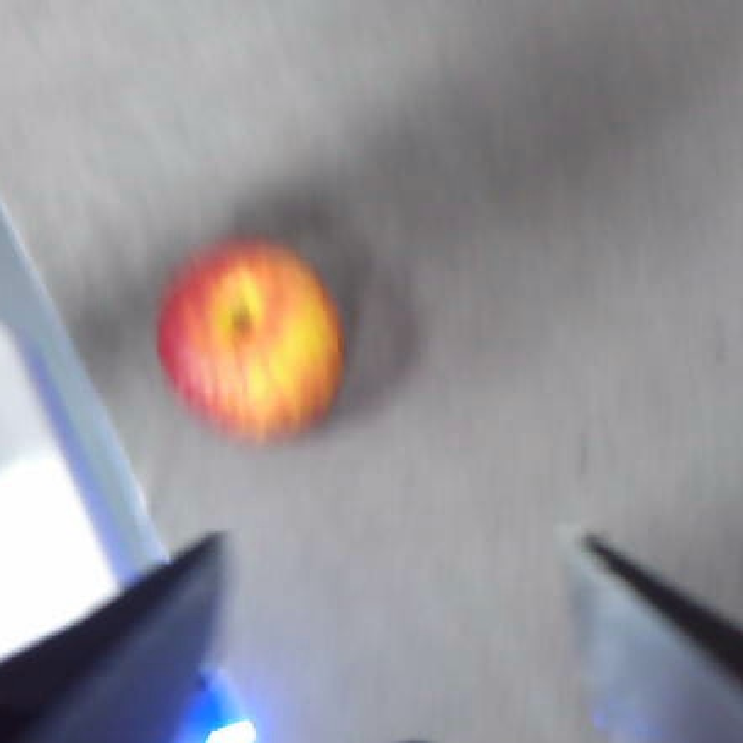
The lateral correction needed for the apple at [251, 339] is to the left.
The approach depth from the fingertips to the apple at [251, 339] is about seventeen centimetres.
